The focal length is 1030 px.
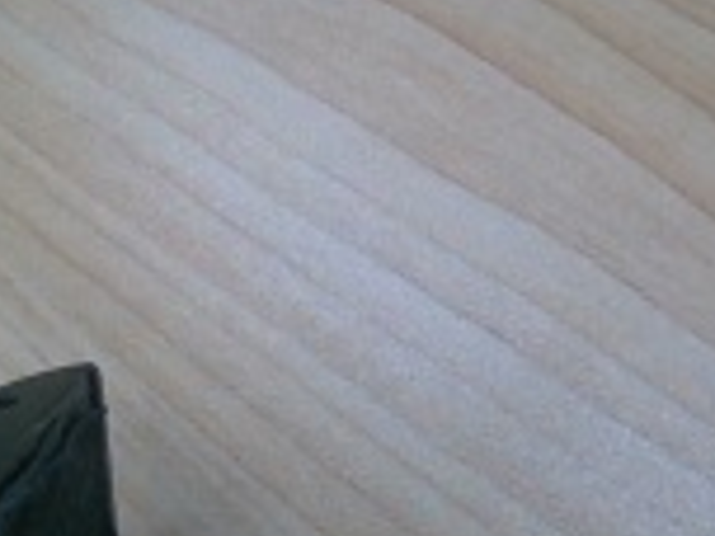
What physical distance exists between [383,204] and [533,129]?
0.88 inches

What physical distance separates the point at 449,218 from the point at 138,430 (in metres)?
0.044

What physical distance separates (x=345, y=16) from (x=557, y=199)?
0.041m

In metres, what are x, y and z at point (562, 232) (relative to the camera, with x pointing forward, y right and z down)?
(0.122, 0.025, -0.004)

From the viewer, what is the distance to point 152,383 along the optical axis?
0.371ft

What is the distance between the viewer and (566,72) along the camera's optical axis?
13.6 cm

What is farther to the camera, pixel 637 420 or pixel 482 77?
pixel 482 77

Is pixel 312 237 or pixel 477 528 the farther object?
pixel 312 237

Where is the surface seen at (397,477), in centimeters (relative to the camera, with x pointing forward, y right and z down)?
(10.6, 0.4, 2.2)

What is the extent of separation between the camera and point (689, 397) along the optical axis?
0.359 feet

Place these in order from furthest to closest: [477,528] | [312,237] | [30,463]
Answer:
[312,237] > [477,528] > [30,463]

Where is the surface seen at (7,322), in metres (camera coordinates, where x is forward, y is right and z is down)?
(0.118, -0.040, 0.006)

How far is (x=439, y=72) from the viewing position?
137 mm

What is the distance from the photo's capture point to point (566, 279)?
11.8 cm

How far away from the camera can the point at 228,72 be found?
13.8 cm

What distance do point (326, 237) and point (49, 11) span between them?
0.179ft

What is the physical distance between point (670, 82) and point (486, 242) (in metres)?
0.036

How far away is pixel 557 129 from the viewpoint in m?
0.131

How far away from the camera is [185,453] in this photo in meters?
0.109

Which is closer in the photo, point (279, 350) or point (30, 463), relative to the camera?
point (30, 463)

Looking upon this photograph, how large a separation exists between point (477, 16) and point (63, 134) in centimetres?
5.7

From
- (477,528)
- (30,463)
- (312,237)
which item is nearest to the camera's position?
(30,463)

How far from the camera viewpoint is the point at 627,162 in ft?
0.418
